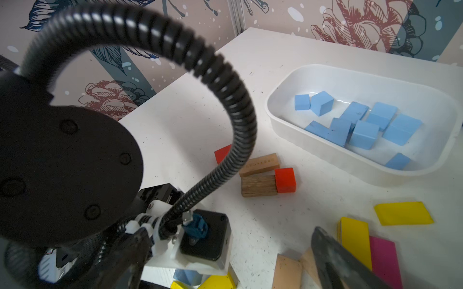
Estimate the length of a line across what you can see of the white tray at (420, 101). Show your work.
Actual span ≈ 17.1 cm
Opposite edges: (351, 174), (372, 74)
Apparent span = sqrt((372 - 351)^2 + (174 - 74)^2) = 102 px
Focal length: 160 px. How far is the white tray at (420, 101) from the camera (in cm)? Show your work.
Distance = focal length * actual span / apparent span = 160 * 17.1 / 102 = 26.8 cm
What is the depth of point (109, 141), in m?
0.089
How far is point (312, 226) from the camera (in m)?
0.238
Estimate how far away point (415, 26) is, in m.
0.352
